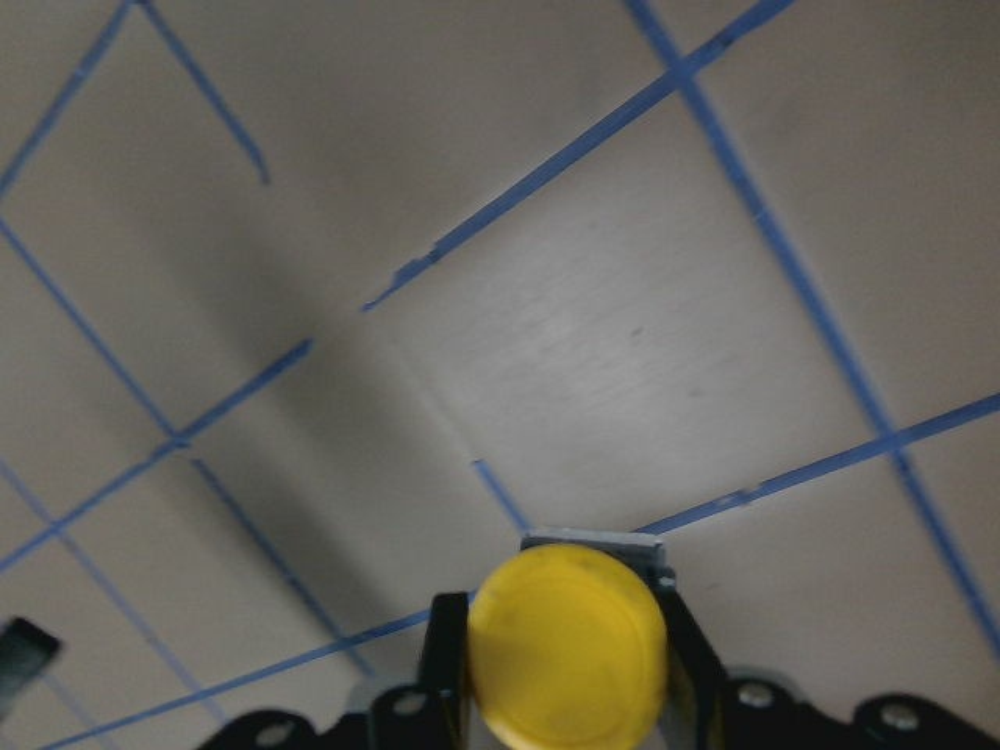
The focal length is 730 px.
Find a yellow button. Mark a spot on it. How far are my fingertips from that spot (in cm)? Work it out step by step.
Where the fingertips would meet: at (557, 639), depth ≈ 16.0 cm
Yellow button: at (567, 632), depth ≈ 13.5 cm
Forward = object depth - fingertip depth = 13.5 - 16.0 = -2.5 cm
Right of the fingertips ≈ 0.0 cm
Down from the fingertips ≈ -1.1 cm
Straight-line distance = sqrt(forward^2 + right^2 + down^2) = sqrt((-2.5)^2 + 0.0^2 + (-1.1)^2) = 2.7 cm
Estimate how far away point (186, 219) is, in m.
0.513
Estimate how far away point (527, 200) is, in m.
0.428
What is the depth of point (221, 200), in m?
0.497
